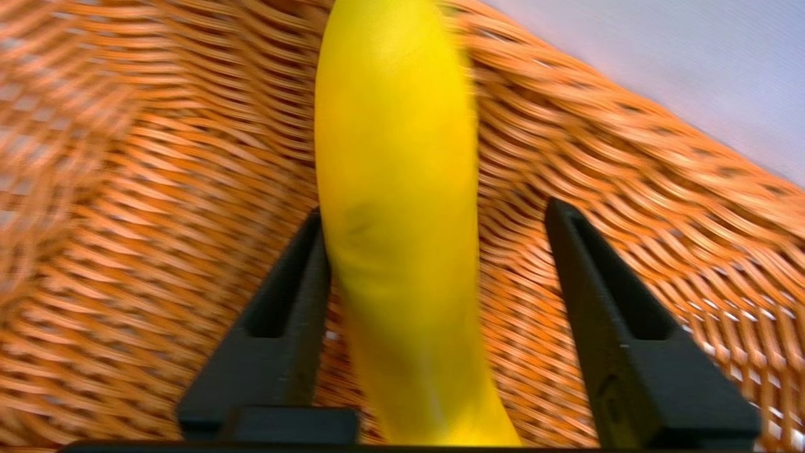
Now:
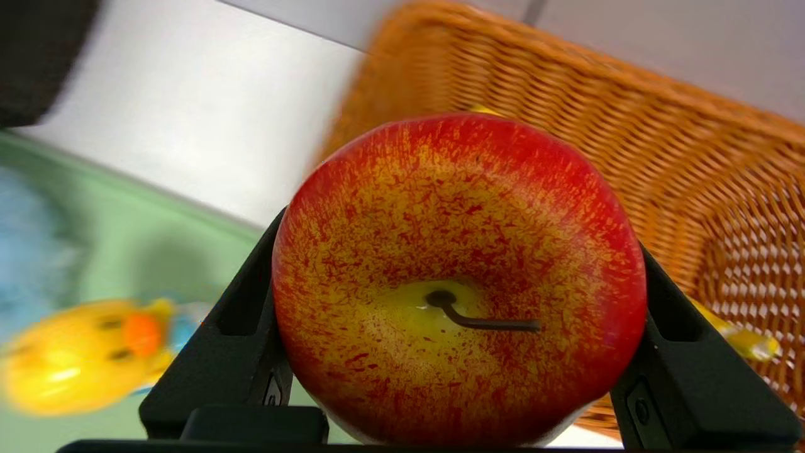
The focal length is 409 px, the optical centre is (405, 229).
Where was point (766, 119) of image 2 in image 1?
[774, 183]
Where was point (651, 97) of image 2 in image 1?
[565, 107]
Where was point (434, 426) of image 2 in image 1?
moved
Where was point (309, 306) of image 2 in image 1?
moved
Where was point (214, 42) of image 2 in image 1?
out of view
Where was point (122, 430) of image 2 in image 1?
out of view
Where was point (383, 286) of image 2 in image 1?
moved
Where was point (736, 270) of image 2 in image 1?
hidden
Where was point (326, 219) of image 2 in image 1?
moved
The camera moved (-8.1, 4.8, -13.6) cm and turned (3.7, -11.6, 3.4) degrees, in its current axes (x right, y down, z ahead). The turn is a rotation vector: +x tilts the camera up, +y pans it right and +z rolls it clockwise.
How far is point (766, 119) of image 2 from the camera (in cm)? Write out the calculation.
Same point in image 1: (774, 183)
Lens distortion: small
Without the rotation = (774, 183) rotated by (-3.7, 11.6, -3.4) degrees = (953, 172)
Disparity in x = 953 − 766 = 187 px
Pixels from centre = 953 − 405 = 548 px
Depth = (focal length × move right − pixels from centre × move ahead) / disparity = (409 × (-8.1) − 548 × (-13.6)) / 187 = (-3312.9 − (-7452.8)) / 187 = 4139.9 / 187 = 22.1 cm
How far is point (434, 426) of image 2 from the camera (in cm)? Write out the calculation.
Same point in image 1: it moved, so can't triangulate
Depth by eye ≈ 6.9 cm
